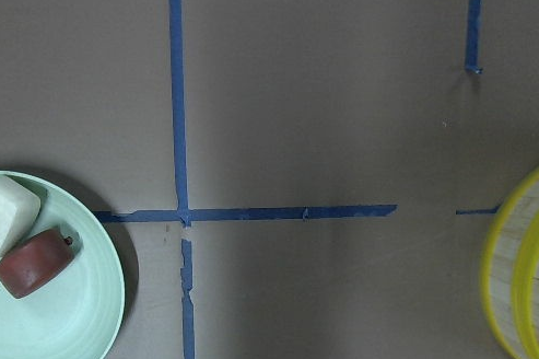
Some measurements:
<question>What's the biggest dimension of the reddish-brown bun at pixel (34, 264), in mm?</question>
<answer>61 millimeters</answer>
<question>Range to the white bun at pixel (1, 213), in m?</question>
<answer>0.395 meters</answer>
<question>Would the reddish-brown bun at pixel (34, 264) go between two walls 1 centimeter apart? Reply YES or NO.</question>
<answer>NO</answer>
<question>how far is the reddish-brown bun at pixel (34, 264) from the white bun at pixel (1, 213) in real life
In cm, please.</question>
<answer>4.6 centimeters</answer>
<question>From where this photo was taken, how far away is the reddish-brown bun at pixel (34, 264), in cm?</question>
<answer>40.5 centimeters</answer>
